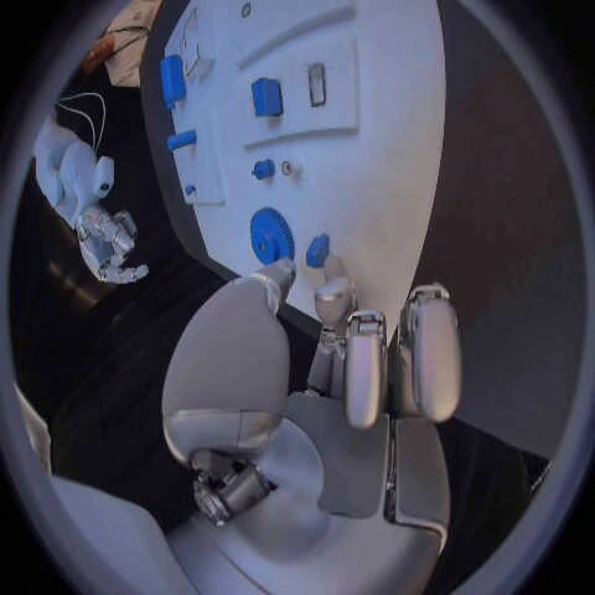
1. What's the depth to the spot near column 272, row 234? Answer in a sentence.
In camera coordinates, the spot near column 272, row 234 has a depth of 178 millimetres.
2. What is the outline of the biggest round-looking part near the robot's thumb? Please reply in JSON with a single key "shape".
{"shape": "circular"}
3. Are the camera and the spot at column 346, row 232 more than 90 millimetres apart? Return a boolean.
True
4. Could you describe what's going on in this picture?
A grey robotic hand reaches toward a pale table that holds several blue parts and some raised boards. Another robotic hand and arm can be seen off to the left over a dark floor. The view is round, with dark corners, as if through a fisheye lens.
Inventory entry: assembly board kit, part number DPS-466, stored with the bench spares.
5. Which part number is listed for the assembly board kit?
The assembly board kit is listed under part number DPS-466.
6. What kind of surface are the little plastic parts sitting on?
They are on a pale, smooth tabletop with a rounded edge.
